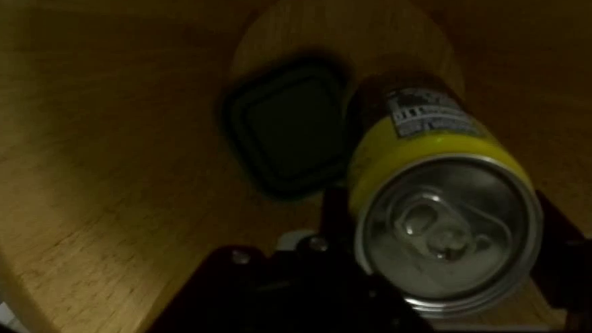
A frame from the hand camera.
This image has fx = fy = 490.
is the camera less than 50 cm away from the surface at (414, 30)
Yes.
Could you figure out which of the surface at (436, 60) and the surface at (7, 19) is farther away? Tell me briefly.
The surface at (436, 60) sits farther back.
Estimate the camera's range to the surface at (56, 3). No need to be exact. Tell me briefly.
19 cm.
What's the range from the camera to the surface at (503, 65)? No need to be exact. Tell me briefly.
27 cm, roughly.
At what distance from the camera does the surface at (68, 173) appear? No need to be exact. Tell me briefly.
The camera is 24 cm from the surface at (68, 173).
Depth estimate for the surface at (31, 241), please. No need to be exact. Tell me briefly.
About 23 cm.
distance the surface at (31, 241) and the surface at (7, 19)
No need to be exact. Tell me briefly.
My estimate is 10 cm.
